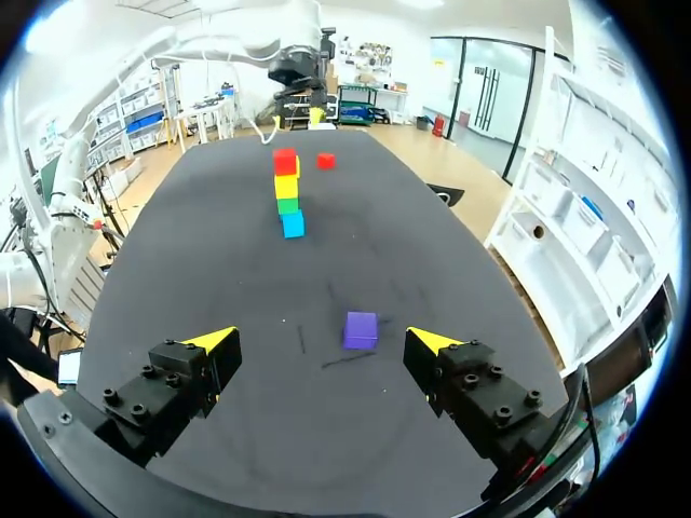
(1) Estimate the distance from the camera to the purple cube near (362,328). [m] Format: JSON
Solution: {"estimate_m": 0.21}
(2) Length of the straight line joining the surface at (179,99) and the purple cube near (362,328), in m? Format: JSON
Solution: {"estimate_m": 4.95}
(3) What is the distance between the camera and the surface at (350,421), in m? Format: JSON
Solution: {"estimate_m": 0.17}
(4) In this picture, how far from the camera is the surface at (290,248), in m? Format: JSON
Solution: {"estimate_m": 0.33}
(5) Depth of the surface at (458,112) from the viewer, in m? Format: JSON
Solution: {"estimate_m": 3.12}
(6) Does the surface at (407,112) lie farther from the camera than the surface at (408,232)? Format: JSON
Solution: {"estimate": true}
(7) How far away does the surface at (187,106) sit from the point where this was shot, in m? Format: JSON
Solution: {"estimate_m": 3.00}
